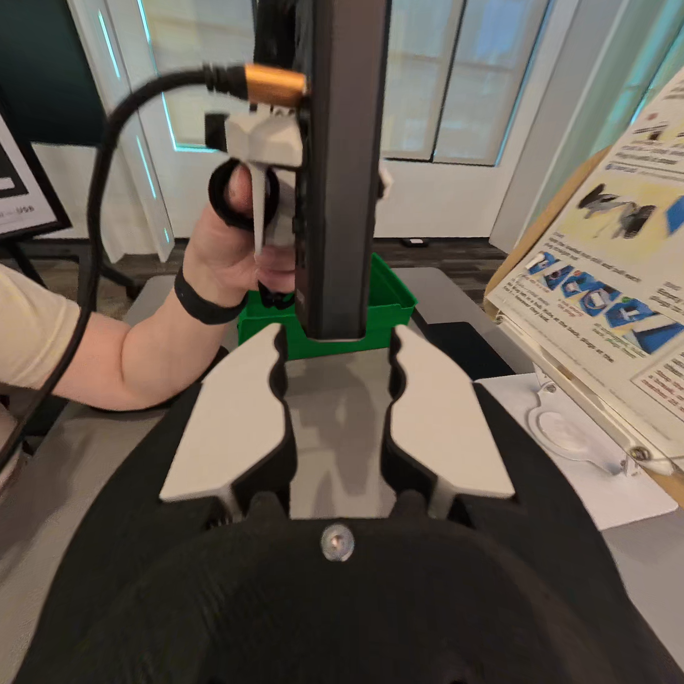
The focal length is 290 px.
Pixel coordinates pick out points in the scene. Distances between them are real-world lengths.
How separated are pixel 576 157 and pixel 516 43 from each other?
1.10 m

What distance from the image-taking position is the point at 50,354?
29.9 centimetres

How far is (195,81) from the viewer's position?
88mm

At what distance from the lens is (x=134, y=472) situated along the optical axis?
6.5 centimetres

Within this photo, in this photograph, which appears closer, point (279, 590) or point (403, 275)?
point (279, 590)

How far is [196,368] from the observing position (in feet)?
1.15

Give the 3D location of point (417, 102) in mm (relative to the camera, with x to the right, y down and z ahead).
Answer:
(650, -2062, 2466)

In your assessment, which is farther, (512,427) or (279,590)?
(512,427)

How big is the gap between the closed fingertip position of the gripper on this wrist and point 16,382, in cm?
37.2

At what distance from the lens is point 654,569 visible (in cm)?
29.1

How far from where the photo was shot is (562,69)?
94.43 inches

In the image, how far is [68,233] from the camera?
7.898 feet

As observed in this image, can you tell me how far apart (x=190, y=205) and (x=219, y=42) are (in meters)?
1.14

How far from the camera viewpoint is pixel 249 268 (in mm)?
227

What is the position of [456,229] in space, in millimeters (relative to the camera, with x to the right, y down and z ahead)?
(1289, -1261, 3219)

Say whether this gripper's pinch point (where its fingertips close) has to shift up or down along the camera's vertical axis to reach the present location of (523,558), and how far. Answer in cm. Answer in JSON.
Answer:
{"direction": "down", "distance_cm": 4.5}

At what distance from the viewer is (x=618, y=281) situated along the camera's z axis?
11.18 inches

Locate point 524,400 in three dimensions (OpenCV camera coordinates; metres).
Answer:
(0.288, 0.093, 0.454)

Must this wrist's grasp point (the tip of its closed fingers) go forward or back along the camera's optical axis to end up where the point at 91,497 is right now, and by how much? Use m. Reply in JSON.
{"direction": "forward", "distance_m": 0.163}

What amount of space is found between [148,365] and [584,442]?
56.7 cm

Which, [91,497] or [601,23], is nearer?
[91,497]

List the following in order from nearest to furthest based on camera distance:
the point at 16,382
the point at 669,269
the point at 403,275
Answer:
the point at 669,269, the point at 16,382, the point at 403,275

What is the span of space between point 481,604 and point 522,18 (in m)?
3.72

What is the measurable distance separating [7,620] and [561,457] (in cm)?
58.6

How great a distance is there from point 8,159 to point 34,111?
23.14 inches

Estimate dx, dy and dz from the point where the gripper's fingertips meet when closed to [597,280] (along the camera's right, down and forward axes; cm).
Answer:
(26.9, -5.8, 15.6)

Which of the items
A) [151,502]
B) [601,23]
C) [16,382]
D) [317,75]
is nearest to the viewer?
[151,502]
